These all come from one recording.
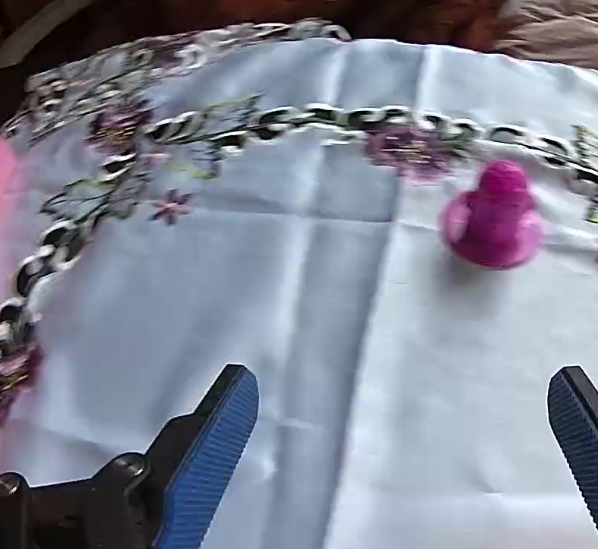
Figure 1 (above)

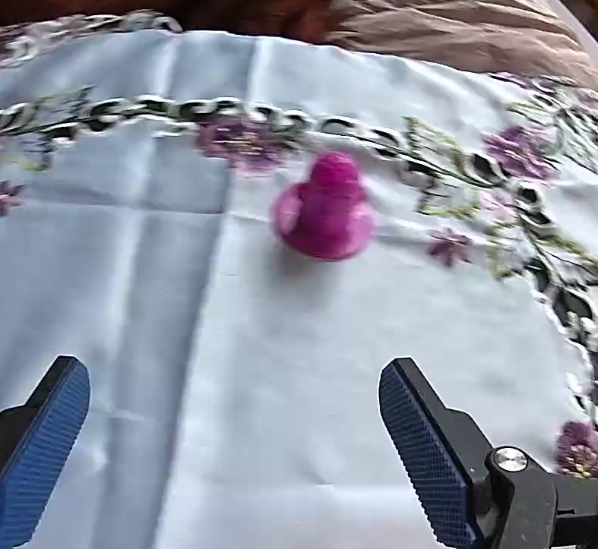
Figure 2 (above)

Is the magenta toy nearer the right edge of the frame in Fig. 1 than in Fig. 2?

yes

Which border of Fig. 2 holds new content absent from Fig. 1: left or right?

right

